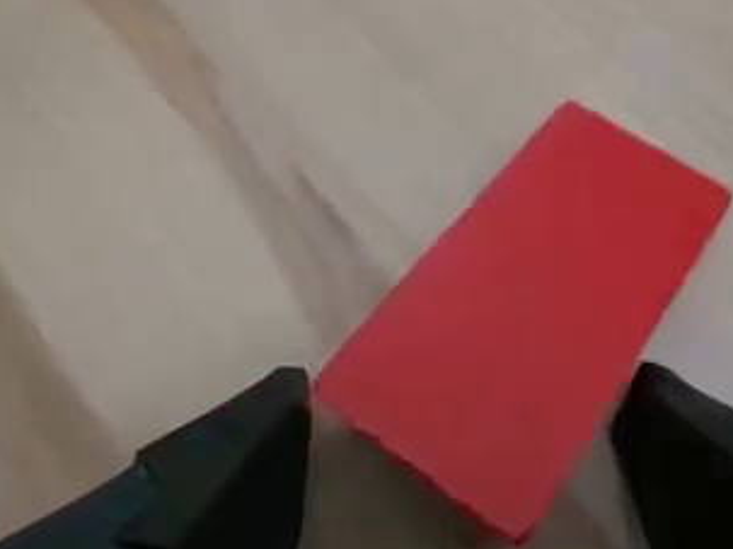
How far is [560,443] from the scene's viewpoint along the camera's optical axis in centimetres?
8.8

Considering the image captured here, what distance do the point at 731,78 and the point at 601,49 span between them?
20 mm

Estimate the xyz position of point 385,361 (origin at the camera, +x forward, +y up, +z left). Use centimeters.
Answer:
(9.3, -1.0, -0.2)

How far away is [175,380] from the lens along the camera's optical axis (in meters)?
0.116

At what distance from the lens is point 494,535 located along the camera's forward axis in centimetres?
10.4

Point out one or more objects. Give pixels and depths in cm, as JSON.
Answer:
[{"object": "red block", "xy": [526, 315], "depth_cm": 9.4}]

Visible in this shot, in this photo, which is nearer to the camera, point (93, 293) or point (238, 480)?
point (238, 480)

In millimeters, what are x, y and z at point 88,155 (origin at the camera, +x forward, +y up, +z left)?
(128, 19, 45)

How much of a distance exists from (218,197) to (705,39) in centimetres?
7.9

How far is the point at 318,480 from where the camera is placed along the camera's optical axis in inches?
4.30

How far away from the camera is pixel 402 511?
0.106 metres

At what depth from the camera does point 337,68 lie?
126 millimetres

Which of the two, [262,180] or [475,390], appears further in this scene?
[262,180]

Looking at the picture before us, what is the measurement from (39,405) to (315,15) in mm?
74

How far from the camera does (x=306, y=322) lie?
115 millimetres

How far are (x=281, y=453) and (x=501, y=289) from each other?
0.033 metres

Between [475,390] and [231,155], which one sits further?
[231,155]

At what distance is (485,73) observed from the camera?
122 millimetres
